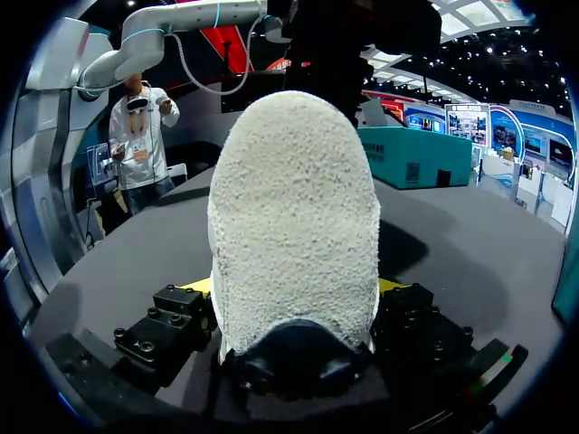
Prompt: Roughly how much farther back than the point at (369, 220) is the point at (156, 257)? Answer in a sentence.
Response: That's about 136 mm.

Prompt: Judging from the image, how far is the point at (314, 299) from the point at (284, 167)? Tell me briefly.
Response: About 39 mm apart.

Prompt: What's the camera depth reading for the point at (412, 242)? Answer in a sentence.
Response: I'd say 195 mm.

